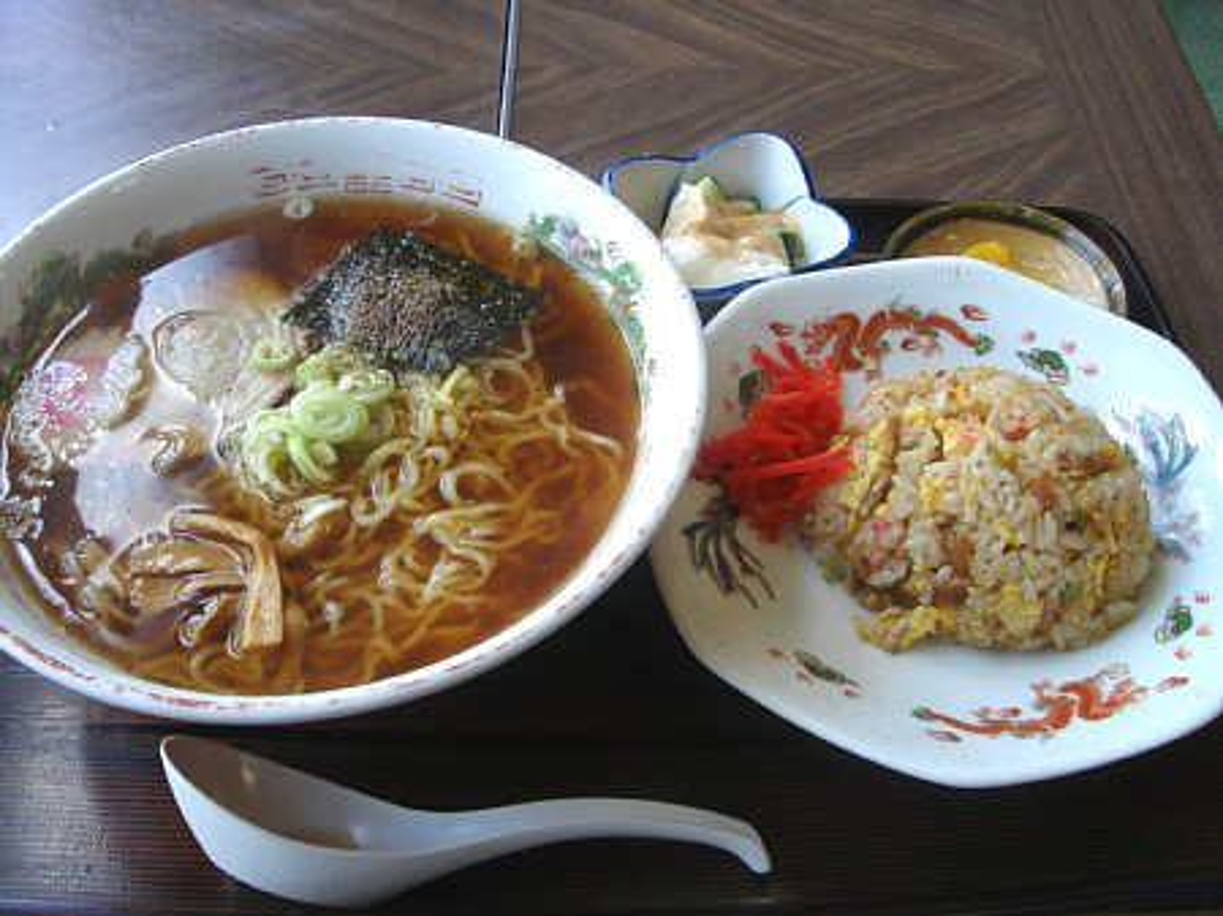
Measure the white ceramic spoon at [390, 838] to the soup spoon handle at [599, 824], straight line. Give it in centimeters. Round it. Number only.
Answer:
6
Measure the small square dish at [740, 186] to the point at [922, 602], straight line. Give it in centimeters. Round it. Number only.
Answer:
20
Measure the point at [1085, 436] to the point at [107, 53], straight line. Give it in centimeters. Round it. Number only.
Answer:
44
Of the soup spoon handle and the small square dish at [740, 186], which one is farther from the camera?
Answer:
small square dish
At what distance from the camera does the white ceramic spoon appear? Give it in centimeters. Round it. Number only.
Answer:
46
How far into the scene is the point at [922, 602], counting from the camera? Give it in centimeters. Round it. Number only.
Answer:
53
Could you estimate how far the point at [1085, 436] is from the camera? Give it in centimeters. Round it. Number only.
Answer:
55
